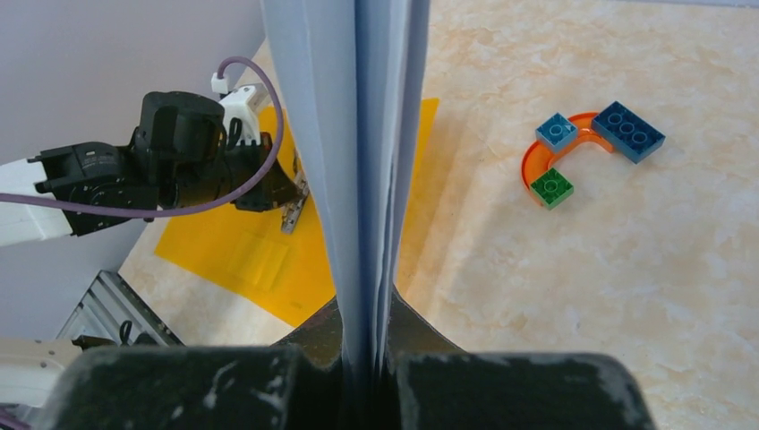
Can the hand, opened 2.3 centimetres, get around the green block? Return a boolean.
False
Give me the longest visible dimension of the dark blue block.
Looks like 6.8 centimetres.
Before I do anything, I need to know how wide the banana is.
There isn't a banana in this view.
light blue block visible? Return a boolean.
True
